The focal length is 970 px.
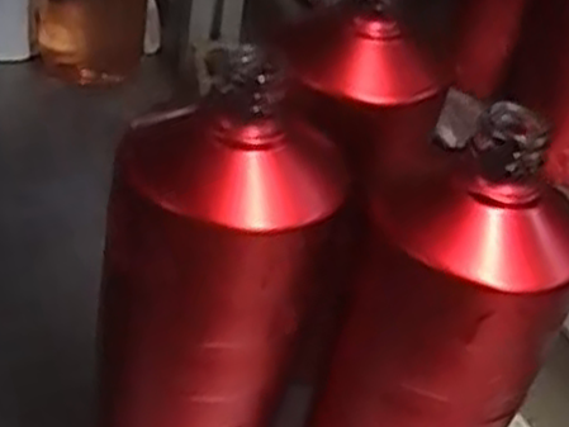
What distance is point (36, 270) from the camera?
55.9 centimetres

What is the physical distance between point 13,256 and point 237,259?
0.911ft

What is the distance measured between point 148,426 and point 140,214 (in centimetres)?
10.1

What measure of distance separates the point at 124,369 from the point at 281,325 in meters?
0.09

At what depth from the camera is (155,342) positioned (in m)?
0.38

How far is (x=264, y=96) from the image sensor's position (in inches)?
13.15

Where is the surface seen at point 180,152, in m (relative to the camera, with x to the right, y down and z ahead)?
(-0.037, -0.022, 0.350)

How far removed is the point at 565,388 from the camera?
20.55 inches

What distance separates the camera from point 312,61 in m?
0.44

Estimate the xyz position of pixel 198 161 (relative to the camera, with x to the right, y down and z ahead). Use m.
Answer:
(-0.031, -0.019, 0.350)

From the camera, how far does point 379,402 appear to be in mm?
366

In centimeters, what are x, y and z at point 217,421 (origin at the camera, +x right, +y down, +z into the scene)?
(-2.6, 8.2, 38.2)

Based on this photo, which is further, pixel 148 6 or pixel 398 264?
pixel 148 6

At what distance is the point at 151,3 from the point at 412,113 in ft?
1.30

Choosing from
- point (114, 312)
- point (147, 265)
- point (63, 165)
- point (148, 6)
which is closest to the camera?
point (147, 265)

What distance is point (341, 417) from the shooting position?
1.260 ft

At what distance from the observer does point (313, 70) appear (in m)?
0.44

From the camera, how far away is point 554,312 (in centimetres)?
34.6

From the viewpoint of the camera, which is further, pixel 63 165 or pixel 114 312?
pixel 63 165

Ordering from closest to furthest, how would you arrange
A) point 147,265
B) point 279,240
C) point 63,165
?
point 279,240, point 147,265, point 63,165

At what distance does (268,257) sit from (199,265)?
2.7 cm

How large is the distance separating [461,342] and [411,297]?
24 mm

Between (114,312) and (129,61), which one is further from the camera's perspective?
(129,61)
